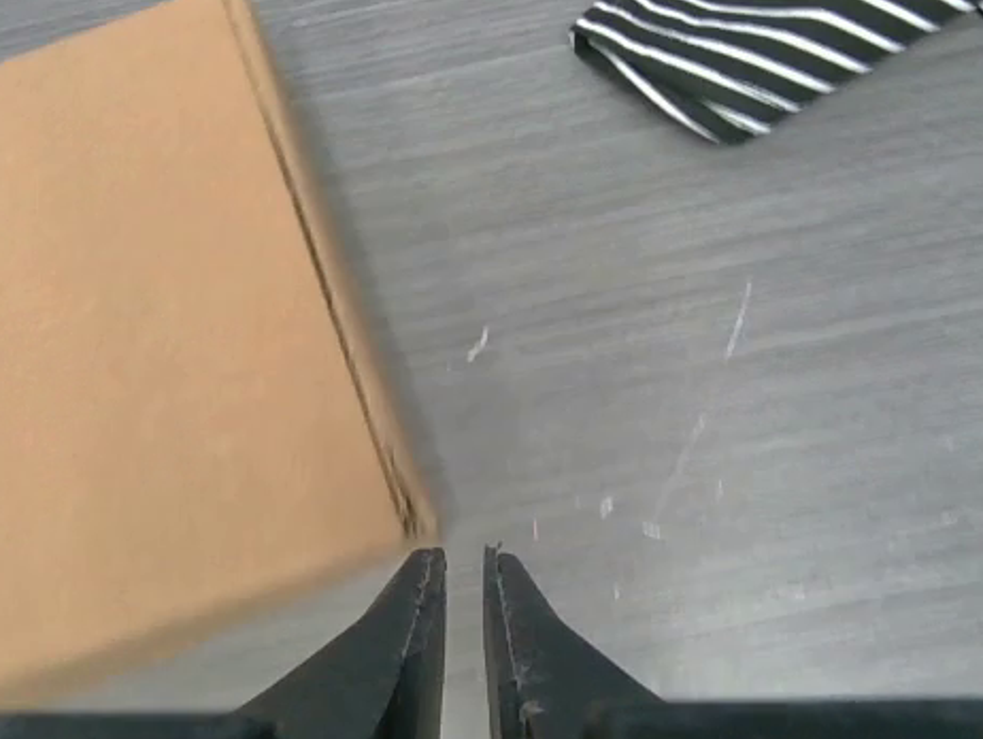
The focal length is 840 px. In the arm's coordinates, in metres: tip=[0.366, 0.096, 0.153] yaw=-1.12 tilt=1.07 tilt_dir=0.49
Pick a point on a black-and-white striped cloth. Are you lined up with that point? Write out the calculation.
Black-and-white striped cloth: at (728, 33)
Where the gripper would land, going straight down: (488, 595)
Error right in the picture ≈ 0.085 m
Error up in the picture ≈ 0.191 m
Picture right, in the arm's axes = (cos(yaw), sin(yaw)) = (cos(-1.12), sin(-1.12)) = (0.436, -0.900)
Picture up, in the arm's axes = (-sin(yaw), cos(yaw)) = (0.900, 0.436)
Move = error right × picture right + error up × picture up = 0.085 × (0.436, -0.900) + 0.191 × (0.900, 0.436) = (0.209, 0.007) m
New position = tip + move = (0.366, 0.096) + (0.209, 0.007) = (0.575, 0.103) m
Distance to move = √(0.209² + 0.007²) = 0.209 m
Lined up (within 0.02 m)? 0.209 ≥ 0.02, so no
